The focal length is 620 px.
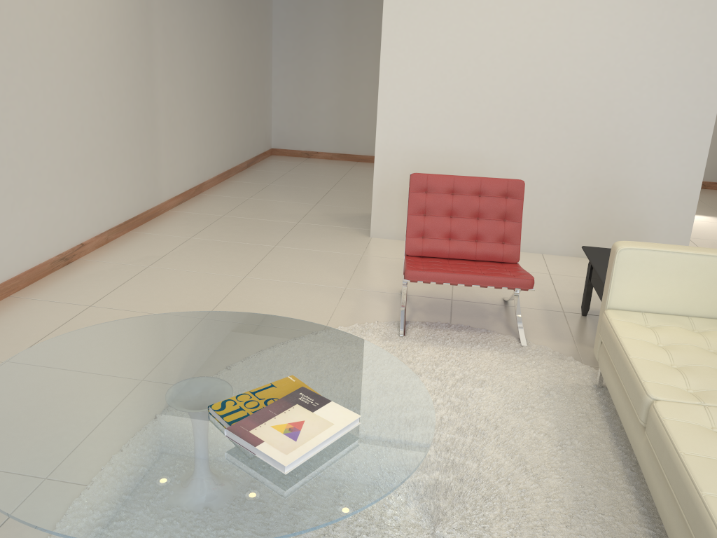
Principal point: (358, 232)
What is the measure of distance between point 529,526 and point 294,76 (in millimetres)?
7162

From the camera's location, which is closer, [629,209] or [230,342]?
[230,342]

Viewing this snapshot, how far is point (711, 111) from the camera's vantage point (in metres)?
4.51

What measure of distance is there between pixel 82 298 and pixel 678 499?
3275mm

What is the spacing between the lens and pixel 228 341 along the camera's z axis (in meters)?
2.44

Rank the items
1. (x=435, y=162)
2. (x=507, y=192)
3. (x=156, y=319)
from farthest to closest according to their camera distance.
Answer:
(x=435, y=162)
(x=507, y=192)
(x=156, y=319)

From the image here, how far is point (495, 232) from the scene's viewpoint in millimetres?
3740

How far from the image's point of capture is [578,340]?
3.53 meters

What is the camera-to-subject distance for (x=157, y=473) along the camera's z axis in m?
1.69

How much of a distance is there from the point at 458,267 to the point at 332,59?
5.39 metres

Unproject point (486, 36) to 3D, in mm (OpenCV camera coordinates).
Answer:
(959, -1459, 4626)

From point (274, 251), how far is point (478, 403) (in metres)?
2.34

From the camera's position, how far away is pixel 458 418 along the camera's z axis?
270cm

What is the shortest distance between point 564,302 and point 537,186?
1.15 metres

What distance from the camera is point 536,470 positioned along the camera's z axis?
239cm

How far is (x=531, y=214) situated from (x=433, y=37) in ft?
5.17

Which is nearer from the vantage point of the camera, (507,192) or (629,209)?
(507,192)

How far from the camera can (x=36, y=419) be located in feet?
6.20

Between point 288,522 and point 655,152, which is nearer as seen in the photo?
point 288,522

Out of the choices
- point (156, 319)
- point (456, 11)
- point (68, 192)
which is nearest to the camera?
point (156, 319)

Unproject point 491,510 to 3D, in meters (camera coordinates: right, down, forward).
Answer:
(0.47, 0.97, 2.17)

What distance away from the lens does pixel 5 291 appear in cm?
370

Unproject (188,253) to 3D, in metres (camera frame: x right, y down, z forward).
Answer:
(-1.26, 0.16, 4.60)
